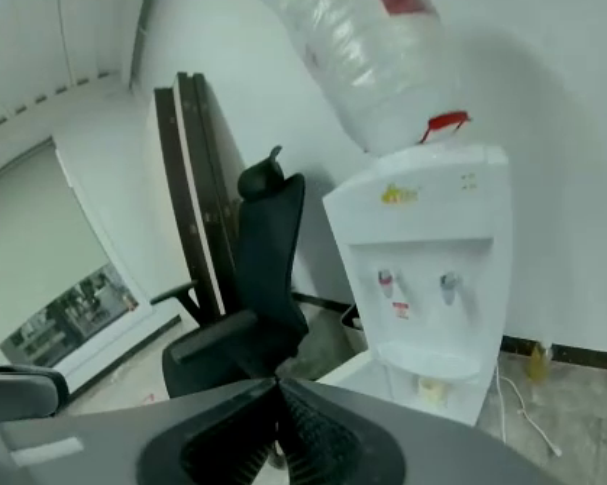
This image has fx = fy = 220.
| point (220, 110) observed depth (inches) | 45.8 |
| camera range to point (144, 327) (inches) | 71.8 |
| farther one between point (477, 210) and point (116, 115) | point (116, 115) |
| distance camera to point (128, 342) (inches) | 67.6 |
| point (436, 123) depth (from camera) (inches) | 11.6 |
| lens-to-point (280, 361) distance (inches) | 25.2 |
